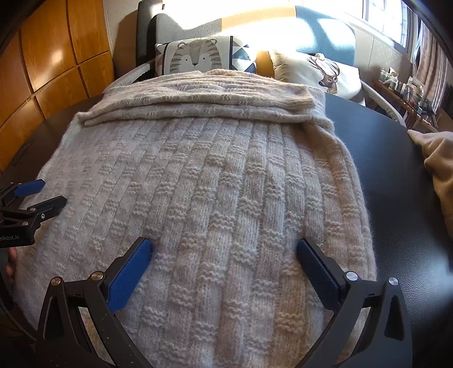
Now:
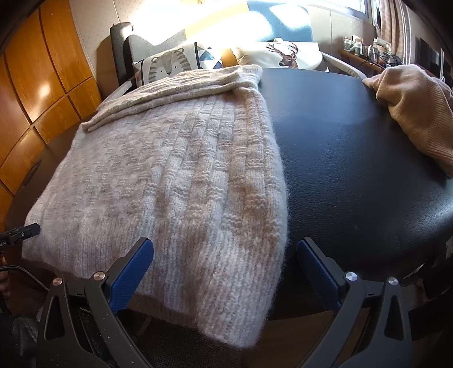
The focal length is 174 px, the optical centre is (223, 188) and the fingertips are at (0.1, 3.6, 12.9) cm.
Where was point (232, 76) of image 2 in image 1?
[306, 103]
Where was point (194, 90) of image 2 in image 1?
[251, 108]
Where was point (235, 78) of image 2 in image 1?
[309, 108]
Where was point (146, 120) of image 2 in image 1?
[171, 141]
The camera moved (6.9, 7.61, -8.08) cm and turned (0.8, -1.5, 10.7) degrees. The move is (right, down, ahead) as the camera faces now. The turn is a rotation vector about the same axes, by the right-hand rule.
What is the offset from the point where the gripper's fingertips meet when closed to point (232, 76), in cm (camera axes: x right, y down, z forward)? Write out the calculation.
In image 1: (306, 103)
Lens distortion: too large to triangulate
Depth ≈ 25.1 cm
Right of the camera ≈ 1.6 cm
Down from the camera ≈ -19.1 cm
Offset = (right, down, depth) - fingertips = (1.6, -19.1, 25.1) - (0.1, 3.6, 12.9) = (1.5, -22.7, 12.2) cm
Between the fingers? no
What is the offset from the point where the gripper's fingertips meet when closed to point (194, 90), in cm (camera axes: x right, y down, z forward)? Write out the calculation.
In image 1: (251, 108)
Lens distortion: too large to triangulate
Depth ≈ 26.6 cm
Right of the camera ≈ -4.9 cm
Down from the camera ≈ -17.1 cm
Offset = (right, down, depth) - fingertips = (-4.9, -17.1, 26.6) - (0.1, 3.6, 12.9) = (-5.0, -20.7, 13.7) cm
Between the fingers? no
